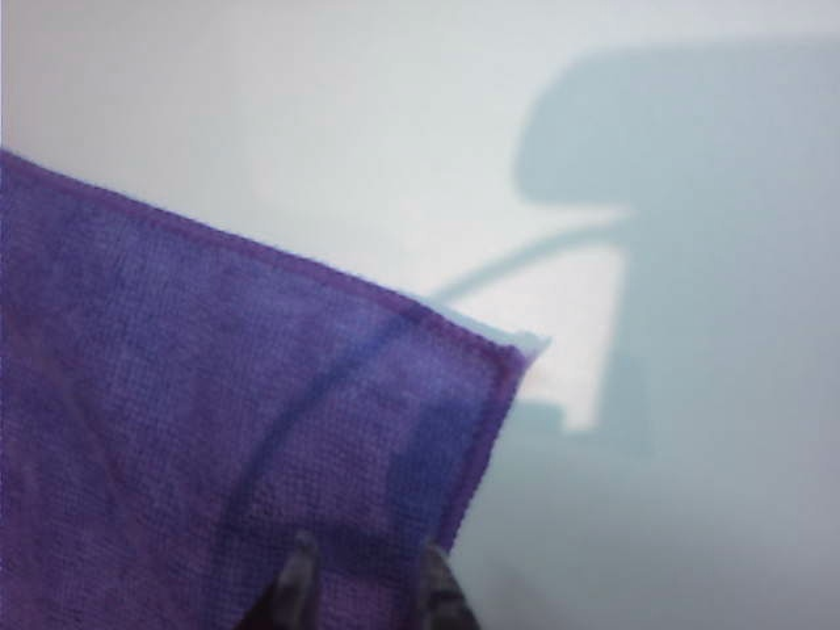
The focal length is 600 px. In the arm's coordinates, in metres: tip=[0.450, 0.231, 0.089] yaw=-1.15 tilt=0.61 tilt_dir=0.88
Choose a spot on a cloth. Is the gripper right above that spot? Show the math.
Cloth: pixel (217, 394)
Going straight down, the gripper lands at: (435, 484)
Error right in the picture ~ -0.052 m
Error up in the picture ~ 0.017 m
Picture right, in the arm's axes = (cos(yaw), sin(yaw)) = (cos(-1.15), sin(-1.15)) = (0.408, -0.913)
Picture up, in the arm's axes = (-sin(yaw), cos(yaw)) = (0.913, 0.408)
Move = error right * picture right + error up * picture up = -0.052 * (0.408, -0.913) + 0.017 * (0.913, 0.408) = (-0.006, 0.054) m
New position = tip + move = (0.450, 0.231) + (-0.006, 0.054) = (0.444, 0.285) m
Distance to move = sqrt((-0.006)**2 + 0.054**2) = 0.054 m
Lined up (within 0.02 m)? 0.054 >= 0.02, so no
